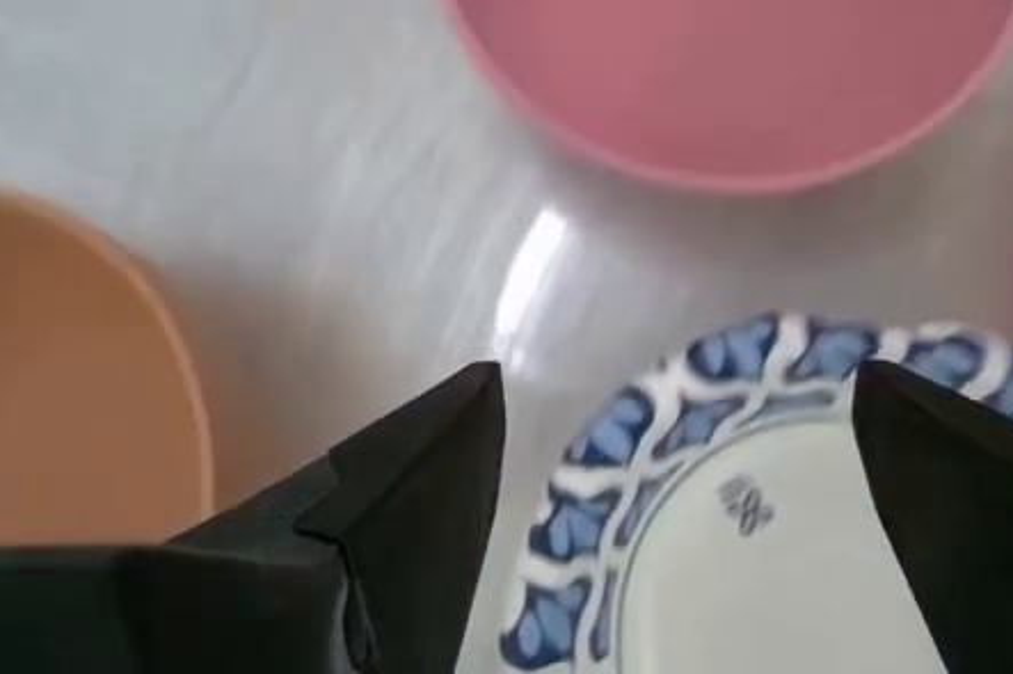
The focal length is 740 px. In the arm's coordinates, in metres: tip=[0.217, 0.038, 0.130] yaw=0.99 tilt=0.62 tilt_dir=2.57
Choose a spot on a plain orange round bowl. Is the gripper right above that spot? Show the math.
Plain orange round bowl: at (42, 446)
Spot straight below the gripper: (647, 434)
Error right in the picture ≈ -0.202 m
Error up in the picture ≈ -0.004 m
Picture right, in the arm's axes = (cos(yaw), sin(yaw)) = (cos(0.99), sin(0.99)) = (0.549, 0.836)
Picture up, in the arm's axes = (-sin(yaw), cos(yaw)) = (-0.836, 0.549)
Move = error right · picture right + error up · picture up = -0.202 · (0.549, 0.836) + (-0.004) · (-0.836, 0.549) = (-0.108, -0.171) m
New position = tip + move = (0.217, 0.038) + (-0.108, -0.171) = (0.109, -0.133) m
Distance to move = √((-0.108)² + (-0.171)²) = 0.202 m
Lined up (within 0.02 m)? 0.202 ≥ 0.02, so no
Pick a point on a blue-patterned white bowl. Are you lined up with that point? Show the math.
Blue-patterned white bowl: at (707, 563)
Spot straight below the gripper: (647, 434)
Error right in the picture ≈ 0.020 m
Error up in the picture ≈ -0.040 m
Picture right, in the arm's axes = (cos(yaw), sin(yaw)) = (cos(0.99), sin(0.99)) = (0.549, 0.836)
Picture up, in the arm's axes = (-sin(yaw), cos(yaw)) = (-0.836, 0.549)
Move = error right · picture right + error up · picture up = 0.020 · (0.549, 0.836) + (-0.040) · (-0.836, 0.549) = (0.044, -0.005) m
New position = tip + move = (0.217, 0.038) + (0.044, -0.005) = (0.261, 0.033) m
Distance to move = √(0.044² + (-0.005)²) = 0.044 m
Lined up (within 0.02 m)? 0.044 ≥ 0.02, so no
